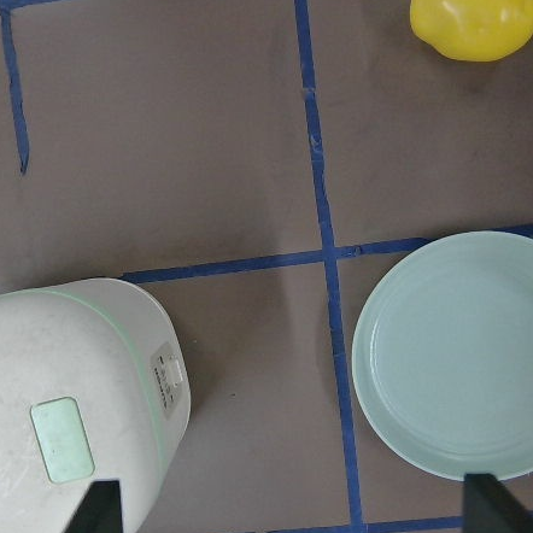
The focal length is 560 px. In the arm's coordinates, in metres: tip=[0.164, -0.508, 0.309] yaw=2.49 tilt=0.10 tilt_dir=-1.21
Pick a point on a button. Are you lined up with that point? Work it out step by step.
Button: pixel (62, 440)
Spot straight below the gripper: (295, 339)
Error right in the picture ≈ -0.124 m
Error up in the picture ≈ -0.029 m
Picture right, in the arm's axes = (cos(yaw), sin(yaw)) = (cos(2.49), sin(2.49)) = (-0.795, 0.606)
Picture up, in the arm's axes = (-sin(yaw), cos(yaw)) = (-0.606, -0.795)
Move = error right * picture right + error up * picture up = -0.124 * (-0.795, 0.606) + (-0.029) * (-0.606, -0.795) = (0.116, -0.052) m
New position = tip + move = (0.164, -0.508) + (0.116, -0.052) = (0.280, -0.560) m
Distance to move = sqrt(0.116^2 + (-0.052)^2) = 0.127 m
Lined up (within 0.02 m)? 0.127 >= 0.02, so no
